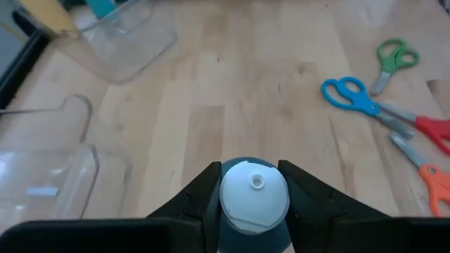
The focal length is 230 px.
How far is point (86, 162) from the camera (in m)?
0.295
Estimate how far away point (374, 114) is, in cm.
28.9
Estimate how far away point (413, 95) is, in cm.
30.3
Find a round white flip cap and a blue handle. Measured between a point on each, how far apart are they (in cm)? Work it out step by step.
Round white flip cap: at (254, 186), depth ~ 8.2 cm
Blue handle: at (363, 105), depth ~ 29.7 cm
Gap in the image plane ~ 17.7 cm
Depth gap = 29.7 - 8.2 = 21.5 cm
Straight-line distance = sqrt(gap in the image plane**2 + depth gap**2) = sqrt(17.7**2 + 21.5**2) = 27.8 cm
